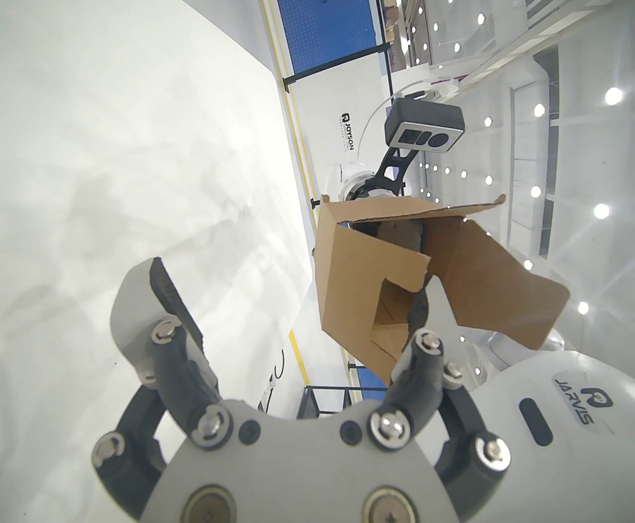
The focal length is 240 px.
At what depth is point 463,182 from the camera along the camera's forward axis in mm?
5493

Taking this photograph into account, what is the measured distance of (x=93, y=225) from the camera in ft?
0.584

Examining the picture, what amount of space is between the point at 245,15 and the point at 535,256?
5.587 meters

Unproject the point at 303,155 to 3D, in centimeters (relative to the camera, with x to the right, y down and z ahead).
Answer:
(0.6, -139.9, 298.3)

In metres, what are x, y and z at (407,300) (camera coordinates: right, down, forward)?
(0.083, 0.028, 0.189)

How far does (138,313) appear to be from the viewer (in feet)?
0.257

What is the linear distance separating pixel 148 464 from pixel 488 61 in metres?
6.019

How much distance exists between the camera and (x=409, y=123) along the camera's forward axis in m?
0.209

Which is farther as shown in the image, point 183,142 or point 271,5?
point 271,5

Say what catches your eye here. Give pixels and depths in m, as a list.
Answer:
- carton (357,282): 0.140 m

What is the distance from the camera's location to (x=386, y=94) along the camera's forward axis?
2453 mm

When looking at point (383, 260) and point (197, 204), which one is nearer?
point (383, 260)

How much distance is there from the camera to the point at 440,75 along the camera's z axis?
433.2 cm

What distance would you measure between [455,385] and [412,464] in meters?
0.038

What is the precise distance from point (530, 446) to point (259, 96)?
2.450 feet

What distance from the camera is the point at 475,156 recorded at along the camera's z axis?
5.012m

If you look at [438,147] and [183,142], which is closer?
[438,147]

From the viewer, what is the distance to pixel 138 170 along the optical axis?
0.220 m
